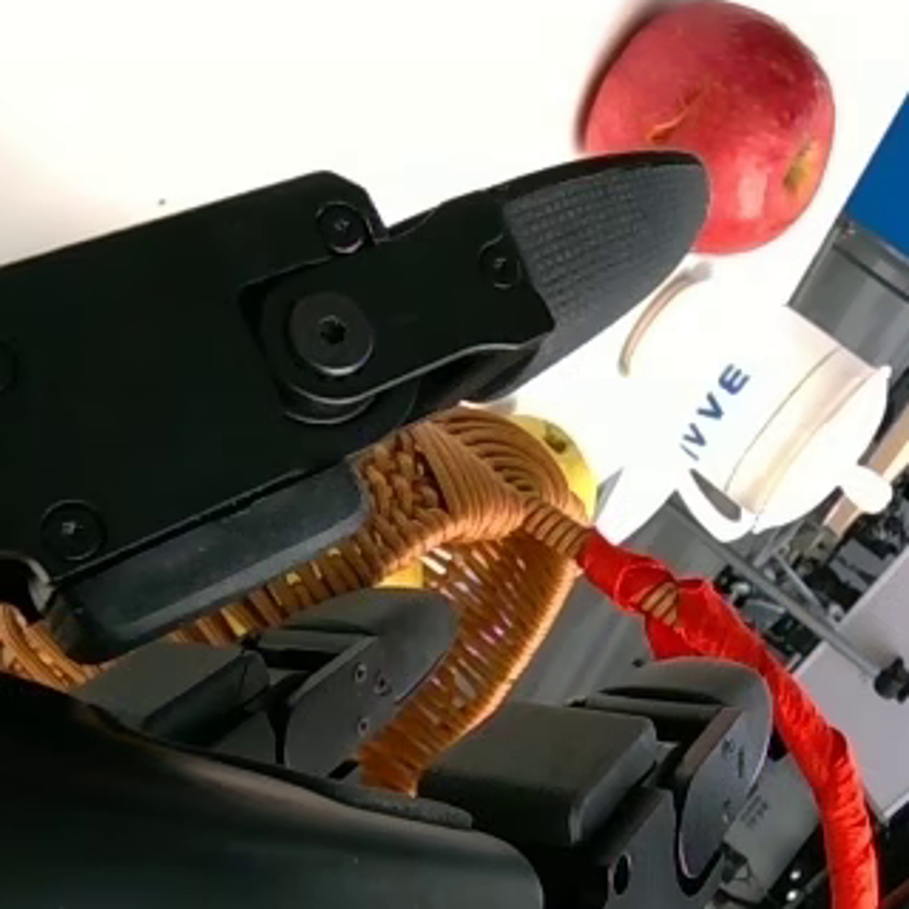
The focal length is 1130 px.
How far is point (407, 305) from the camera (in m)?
0.085
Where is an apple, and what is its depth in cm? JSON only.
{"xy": [708, 117], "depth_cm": 33.6}
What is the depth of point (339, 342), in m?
0.082
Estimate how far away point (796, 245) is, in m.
0.614
